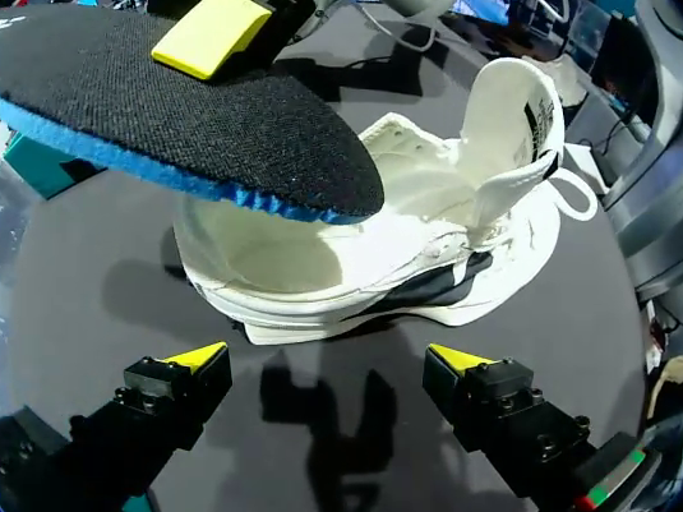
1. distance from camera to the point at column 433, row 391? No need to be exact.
Around 4 in.
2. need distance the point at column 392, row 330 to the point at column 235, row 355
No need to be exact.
Roughly 5 in.
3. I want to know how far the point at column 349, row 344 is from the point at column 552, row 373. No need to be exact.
I get 8 in.
